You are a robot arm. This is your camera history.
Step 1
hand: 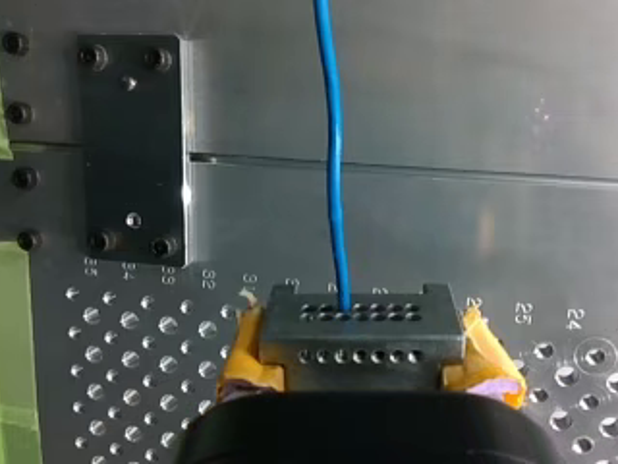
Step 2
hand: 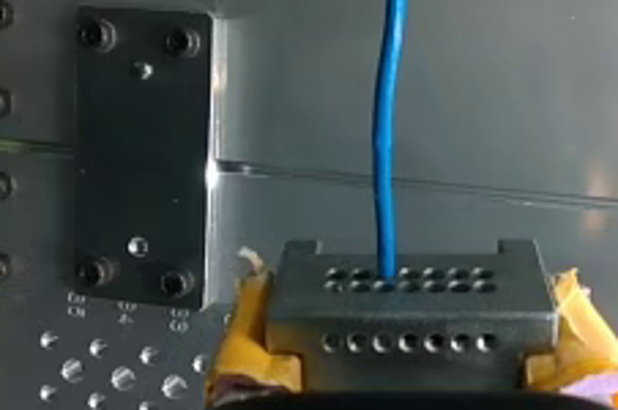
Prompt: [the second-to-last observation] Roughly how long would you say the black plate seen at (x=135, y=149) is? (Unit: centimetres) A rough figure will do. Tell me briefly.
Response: around 10cm

